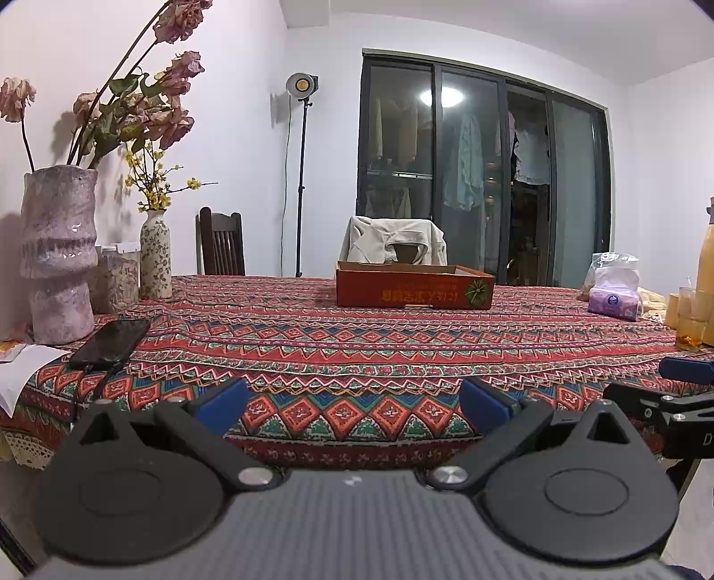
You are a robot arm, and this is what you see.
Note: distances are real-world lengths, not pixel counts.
measured distance the point at column 463, row 312 to the point at column 635, row 247: 292.7 cm.
front-most of the point at column 635, row 247, the point at column 177, row 428: The point at column 177, row 428.
farther of the point at column 335, row 220 and the point at column 562, row 400: The point at column 335, row 220.
